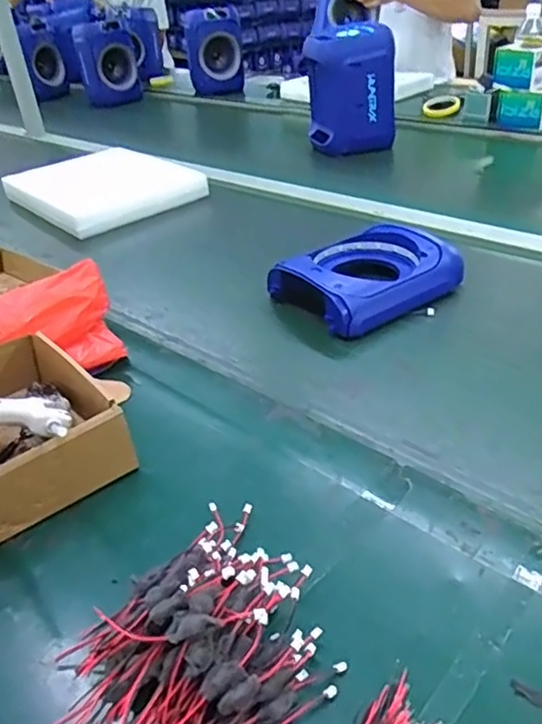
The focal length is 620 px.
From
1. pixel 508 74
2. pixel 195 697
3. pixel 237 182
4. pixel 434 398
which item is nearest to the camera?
pixel 195 697

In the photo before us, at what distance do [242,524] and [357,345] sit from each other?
0.309 m

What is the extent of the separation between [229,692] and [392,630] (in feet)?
0.401

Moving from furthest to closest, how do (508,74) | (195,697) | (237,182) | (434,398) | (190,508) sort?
(508,74)
(237,182)
(434,398)
(190,508)
(195,697)

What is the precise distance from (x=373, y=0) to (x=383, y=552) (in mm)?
1405

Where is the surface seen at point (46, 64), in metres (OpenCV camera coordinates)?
(-0.631, -0.834, 1.724)

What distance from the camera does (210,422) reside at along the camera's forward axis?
63.6cm

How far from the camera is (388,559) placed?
1.572 feet

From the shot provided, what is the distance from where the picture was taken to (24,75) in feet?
4.608

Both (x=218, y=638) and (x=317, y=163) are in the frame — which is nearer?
(x=218, y=638)

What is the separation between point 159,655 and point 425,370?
0.423 m

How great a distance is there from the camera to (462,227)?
931 millimetres

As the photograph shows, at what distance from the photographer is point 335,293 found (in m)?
0.738

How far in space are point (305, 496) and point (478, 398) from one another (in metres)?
0.227

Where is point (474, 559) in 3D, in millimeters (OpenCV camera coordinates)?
(154, 149, 473)

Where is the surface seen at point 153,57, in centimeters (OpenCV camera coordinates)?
(-36.1, -93.6, 189.1)

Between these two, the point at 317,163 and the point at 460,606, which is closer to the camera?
the point at 460,606

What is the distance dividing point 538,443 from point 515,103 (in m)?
0.947

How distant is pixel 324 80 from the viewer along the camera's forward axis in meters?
1.247

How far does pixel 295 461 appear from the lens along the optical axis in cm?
57.9

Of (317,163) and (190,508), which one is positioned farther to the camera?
(317,163)

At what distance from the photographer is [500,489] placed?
541mm

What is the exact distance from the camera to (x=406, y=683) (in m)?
0.398
